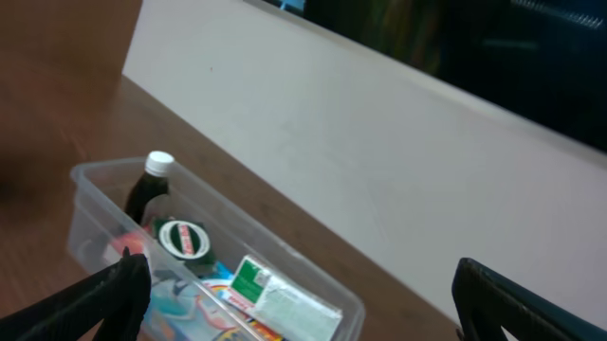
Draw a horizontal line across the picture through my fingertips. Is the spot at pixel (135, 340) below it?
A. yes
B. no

A

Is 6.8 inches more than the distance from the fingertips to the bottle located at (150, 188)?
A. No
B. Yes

A

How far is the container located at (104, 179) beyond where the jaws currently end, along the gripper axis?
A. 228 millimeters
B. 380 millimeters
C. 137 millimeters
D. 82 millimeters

A

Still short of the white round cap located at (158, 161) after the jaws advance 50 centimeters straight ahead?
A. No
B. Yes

A

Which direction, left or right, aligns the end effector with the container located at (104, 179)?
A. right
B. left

B

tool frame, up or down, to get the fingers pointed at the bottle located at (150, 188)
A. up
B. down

B

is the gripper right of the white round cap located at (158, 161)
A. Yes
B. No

A

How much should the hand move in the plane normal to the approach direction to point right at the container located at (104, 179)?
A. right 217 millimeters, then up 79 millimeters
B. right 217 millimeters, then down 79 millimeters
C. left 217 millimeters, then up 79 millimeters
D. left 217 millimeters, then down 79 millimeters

D

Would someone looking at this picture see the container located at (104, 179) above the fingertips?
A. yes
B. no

A

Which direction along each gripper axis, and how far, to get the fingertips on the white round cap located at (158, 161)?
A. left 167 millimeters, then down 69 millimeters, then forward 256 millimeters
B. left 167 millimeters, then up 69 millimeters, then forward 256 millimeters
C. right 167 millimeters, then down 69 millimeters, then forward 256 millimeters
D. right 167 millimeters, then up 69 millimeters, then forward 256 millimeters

A

